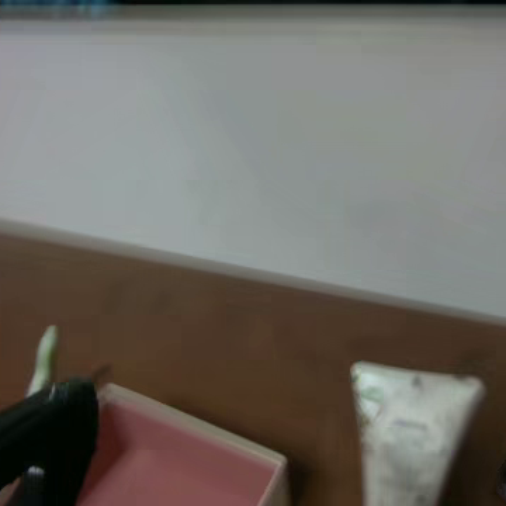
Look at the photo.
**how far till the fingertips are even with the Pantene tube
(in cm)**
14.5 cm

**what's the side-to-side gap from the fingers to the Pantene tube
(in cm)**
Right by 6.5 cm

